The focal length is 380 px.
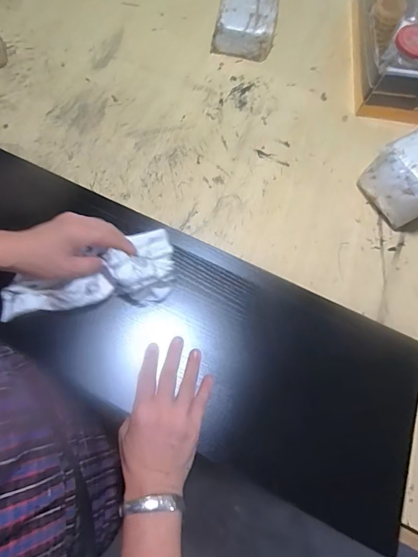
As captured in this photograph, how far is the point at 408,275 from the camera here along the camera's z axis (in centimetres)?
60.5

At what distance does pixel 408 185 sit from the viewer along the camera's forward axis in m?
0.548

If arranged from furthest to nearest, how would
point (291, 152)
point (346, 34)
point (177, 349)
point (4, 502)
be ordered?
point (346, 34) > point (291, 152) > point (177, 349) > point (4, 502)

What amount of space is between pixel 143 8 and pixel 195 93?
0.252m

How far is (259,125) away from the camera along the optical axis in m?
0.661

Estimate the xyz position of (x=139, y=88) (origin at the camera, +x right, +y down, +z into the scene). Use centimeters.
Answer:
(-13.1, -35.9, 66.5)

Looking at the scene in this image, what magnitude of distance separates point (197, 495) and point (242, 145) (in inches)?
45.63

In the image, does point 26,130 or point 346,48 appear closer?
point 26,130

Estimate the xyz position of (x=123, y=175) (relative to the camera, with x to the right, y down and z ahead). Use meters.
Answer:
(-0.143, -0.174, 0.604)

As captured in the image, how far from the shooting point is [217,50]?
0.695 m

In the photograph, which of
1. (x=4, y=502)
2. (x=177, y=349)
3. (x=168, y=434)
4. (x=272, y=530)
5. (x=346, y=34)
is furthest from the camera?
(x=272, y=530)

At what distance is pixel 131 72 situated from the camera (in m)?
0.674

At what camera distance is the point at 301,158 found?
64.6 cm

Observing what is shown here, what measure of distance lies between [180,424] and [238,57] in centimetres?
64.9

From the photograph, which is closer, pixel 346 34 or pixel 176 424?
pixel 176 424

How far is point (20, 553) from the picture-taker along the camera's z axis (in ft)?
0.769

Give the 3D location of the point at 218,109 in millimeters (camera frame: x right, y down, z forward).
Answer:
(16, -313, 666)

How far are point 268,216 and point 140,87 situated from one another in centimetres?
34.6

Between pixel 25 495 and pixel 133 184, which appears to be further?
pixel 133 184

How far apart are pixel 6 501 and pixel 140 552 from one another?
0.200 meters

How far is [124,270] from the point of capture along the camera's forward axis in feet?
1.525

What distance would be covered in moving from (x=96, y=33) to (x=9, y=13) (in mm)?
197

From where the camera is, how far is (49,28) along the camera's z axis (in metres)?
0.695
